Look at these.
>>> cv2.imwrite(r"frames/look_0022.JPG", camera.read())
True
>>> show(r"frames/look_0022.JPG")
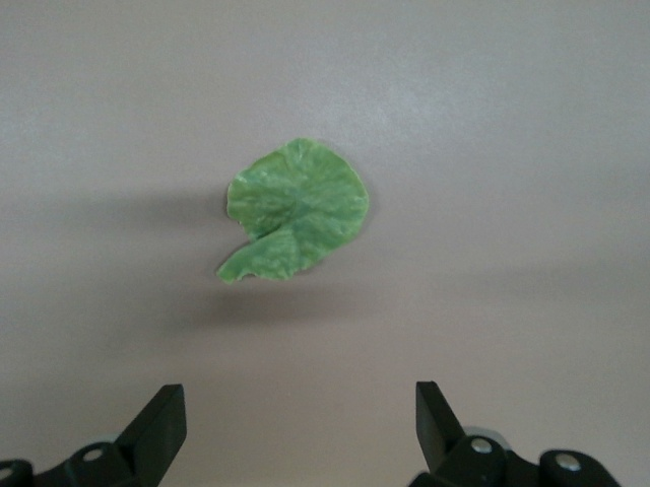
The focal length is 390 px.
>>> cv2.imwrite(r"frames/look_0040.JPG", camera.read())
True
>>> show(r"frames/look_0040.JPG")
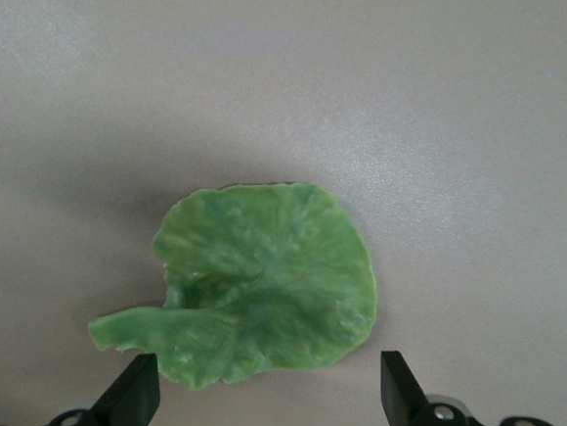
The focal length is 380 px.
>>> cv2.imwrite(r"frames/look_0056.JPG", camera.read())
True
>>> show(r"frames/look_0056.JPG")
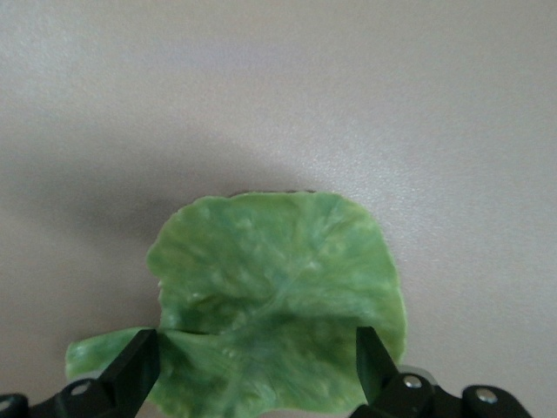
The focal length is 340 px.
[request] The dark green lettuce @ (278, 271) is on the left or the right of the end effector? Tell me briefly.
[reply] From what I can see, right.
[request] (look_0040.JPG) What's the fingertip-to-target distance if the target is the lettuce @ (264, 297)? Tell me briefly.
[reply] It's 38 mm.
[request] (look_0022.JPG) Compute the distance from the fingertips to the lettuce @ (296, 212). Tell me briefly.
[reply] It measures 192 mm.
